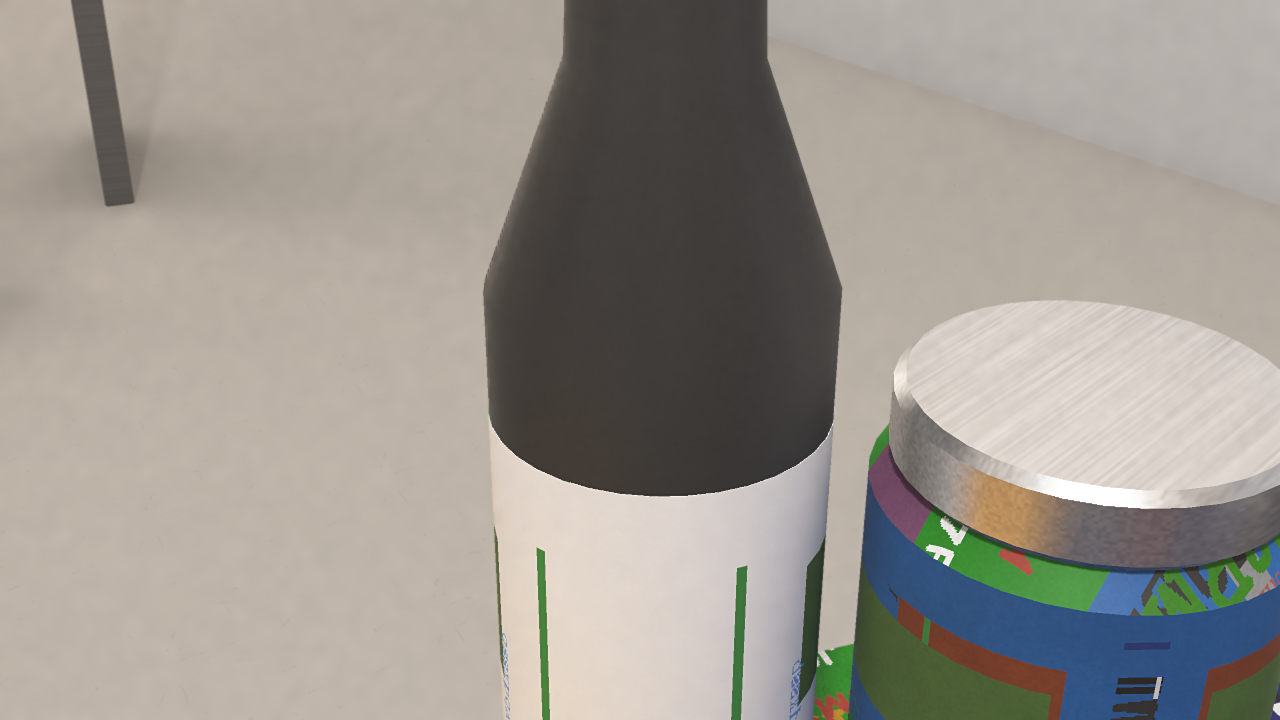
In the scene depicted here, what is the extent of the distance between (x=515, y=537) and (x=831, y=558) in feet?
5.474

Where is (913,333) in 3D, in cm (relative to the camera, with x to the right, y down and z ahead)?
(41.8, -4.0, 242.9)

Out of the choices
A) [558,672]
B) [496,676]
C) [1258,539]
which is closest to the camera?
[1258,539]

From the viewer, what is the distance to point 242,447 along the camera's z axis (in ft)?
6.985

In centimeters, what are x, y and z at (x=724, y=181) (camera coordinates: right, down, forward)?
(1.3, -2.7, 23.8)

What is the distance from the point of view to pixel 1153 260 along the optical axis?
2.668 metres

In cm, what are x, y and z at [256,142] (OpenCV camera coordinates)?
(-76.0, -43.1, 315.4)

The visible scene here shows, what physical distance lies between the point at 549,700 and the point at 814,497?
59 mm

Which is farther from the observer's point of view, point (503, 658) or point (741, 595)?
point (503, 658)

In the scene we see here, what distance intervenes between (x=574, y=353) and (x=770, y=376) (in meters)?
0.031

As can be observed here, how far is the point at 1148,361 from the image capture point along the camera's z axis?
28.1cm

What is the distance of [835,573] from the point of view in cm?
188.0

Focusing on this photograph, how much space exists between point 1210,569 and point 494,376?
0.390 feet

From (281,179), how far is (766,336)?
111.89 inches

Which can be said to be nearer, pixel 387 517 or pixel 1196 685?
pixel 1196 685

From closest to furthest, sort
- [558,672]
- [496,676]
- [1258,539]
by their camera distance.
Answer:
[1258,539] < [558,672] < [496,676]

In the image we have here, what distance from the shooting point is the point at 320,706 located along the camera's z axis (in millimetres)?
1669

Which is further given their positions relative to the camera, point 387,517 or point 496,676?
point 387,517

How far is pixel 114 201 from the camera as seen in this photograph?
112.54 inches

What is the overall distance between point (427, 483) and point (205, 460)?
30.4cm

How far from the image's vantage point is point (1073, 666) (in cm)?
25.5

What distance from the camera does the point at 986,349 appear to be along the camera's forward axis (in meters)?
0.285

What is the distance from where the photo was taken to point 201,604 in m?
1.824
